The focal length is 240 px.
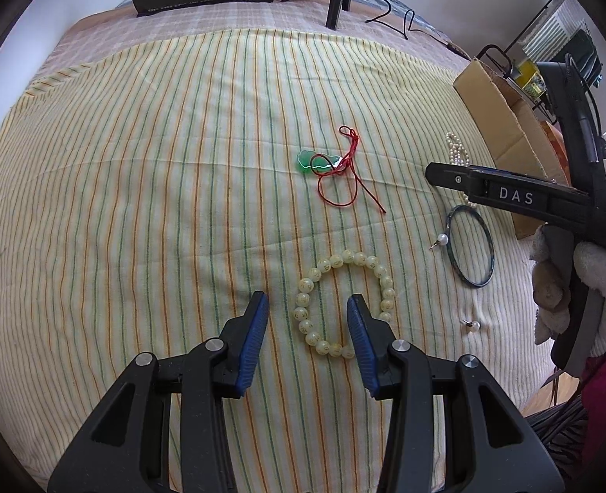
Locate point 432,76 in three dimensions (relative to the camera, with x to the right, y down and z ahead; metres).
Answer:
(0.182, -0.235, 0.238)

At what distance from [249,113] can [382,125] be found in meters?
0.105

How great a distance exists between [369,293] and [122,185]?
16.2cm

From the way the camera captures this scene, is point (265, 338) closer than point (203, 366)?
No

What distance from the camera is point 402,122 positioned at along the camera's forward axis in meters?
0.181

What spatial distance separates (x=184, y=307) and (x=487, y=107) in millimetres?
367

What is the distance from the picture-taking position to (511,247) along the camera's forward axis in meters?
0.180

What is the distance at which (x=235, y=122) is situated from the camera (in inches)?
5.58

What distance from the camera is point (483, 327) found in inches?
5.77

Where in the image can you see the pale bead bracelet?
[344,302]

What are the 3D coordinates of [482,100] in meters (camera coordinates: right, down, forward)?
(0.232, -0.186, 0.202)

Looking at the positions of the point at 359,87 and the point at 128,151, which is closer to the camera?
the point at 128,151

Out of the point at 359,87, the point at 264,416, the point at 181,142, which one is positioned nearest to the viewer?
the point at 264,416

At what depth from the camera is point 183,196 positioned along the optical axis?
12.1 cm

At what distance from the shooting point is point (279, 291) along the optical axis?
122 millimetres

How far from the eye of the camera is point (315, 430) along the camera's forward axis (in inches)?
4.13

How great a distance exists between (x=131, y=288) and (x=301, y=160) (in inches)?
4.92

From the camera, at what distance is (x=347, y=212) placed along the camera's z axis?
142 millimetres
